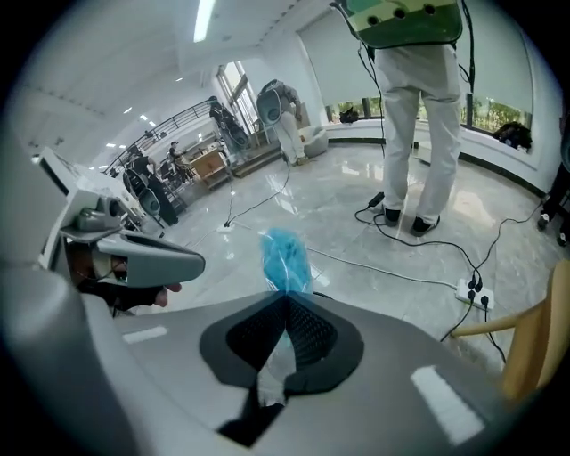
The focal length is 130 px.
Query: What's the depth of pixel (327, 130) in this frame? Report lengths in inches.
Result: about 92.4in
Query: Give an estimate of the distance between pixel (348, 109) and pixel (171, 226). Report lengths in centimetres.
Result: about 394.1cm
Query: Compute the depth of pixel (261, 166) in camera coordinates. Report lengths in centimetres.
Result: about 263.4cm
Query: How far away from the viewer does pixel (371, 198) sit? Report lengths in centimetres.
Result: about 87.6cm
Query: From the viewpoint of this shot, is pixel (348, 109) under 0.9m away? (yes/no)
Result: no
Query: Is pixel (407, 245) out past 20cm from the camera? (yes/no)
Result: yes
